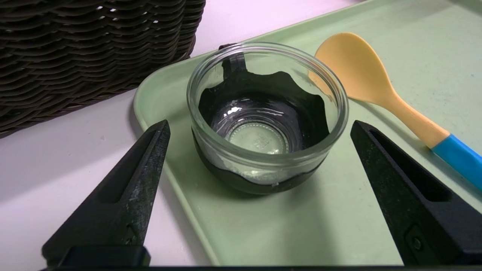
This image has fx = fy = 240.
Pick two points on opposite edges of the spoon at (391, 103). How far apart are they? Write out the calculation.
Physical size: about 12.9 cm
Edges: (327, 39), (469, 181)
Size in pixels = sqrt((469 - 327)^2 + (181 - 39)^2) = 201 px
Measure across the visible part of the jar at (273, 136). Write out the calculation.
Physical size: about 8.4 cm
Edges: (257, 42), (282, 190)
Size in pixels = sqrt((282 - 257)^2 + (190 - 42)^2) = 150 px
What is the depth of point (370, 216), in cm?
13.5
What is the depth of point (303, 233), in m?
0.128
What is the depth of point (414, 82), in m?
0.203
